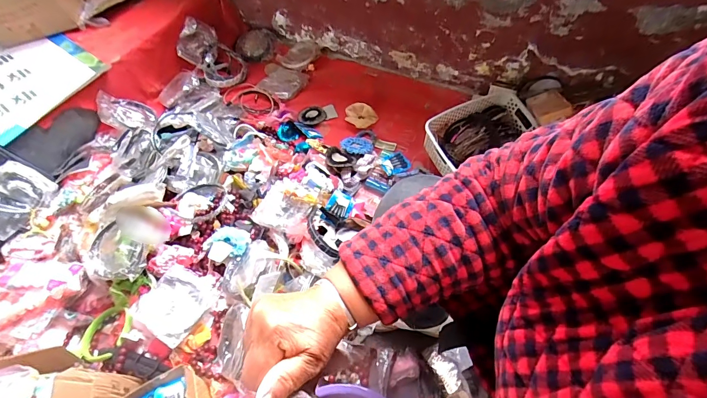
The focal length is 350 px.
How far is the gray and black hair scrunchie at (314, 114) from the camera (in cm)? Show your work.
Edges: (297, 117), (327, 117)
Real size ≈ 10.1 cm
Size in pixels = 327 - 297 = 30 px
Depth = focal length · real size / size in pixels = 350 · 10.1 / 30 = 117.8 cm
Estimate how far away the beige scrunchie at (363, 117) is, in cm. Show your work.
Edges: (344, 117), (378, 117)
Real size ≈ 11.1 cm
Size in pixels = 378 - 344 = 34 px
Depth = focal length · real size / size in pixels = 350 · 11.1 / 34 = 114.3 cm
